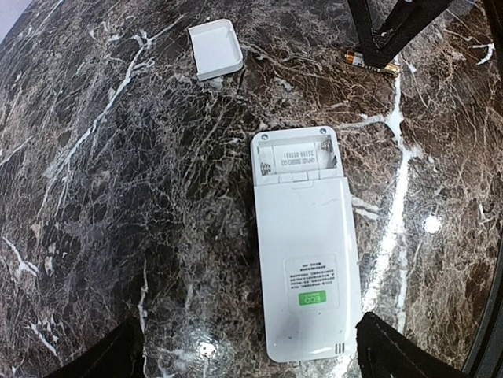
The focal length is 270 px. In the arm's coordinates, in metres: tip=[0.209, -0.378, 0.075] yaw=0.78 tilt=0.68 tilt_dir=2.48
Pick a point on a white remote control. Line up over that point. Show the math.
White remote control: pixel (305, 252)
Going straight down, the gripper lands at: (259, 310)
Gap right in the image ≈ 0.025 m
Gap up in the image ≈ 0.031 m
Image right, in the arm's axes = (cos(yaw), sin(yaw)) = (cos(0.78), sin(0.78)) = (0.711, 0.703)
Image up, in the arm's axes = (-sin(yaw), cos(yaw)) = (-0.703, 0.711)
Move = gap right × image right + gap up × image up = 0.025 × (0.711, 0.703) + 0.031 × (-0.703, 0.711) = (-0.004, 0.040) m
Target = tip + move = (0.209, -0.378) + (-0.004, 0.040) = (0.205, -0.338) m
Length of the move = √((-0.004)² + 0.040²) = 0.040 m
Lined up before the move (within 0.02 m)? 0.040 ≥ 0.02, so no
